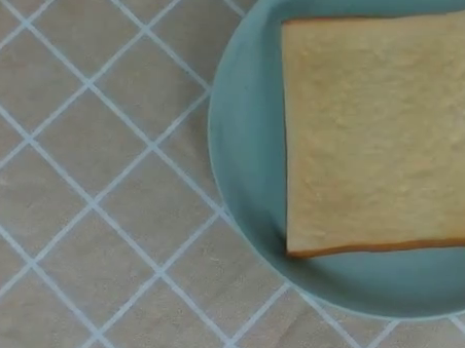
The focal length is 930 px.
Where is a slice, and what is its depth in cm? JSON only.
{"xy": [403, 86], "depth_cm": 42.6}
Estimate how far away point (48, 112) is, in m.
0.478
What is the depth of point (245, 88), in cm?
45.9
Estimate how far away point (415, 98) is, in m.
0.424
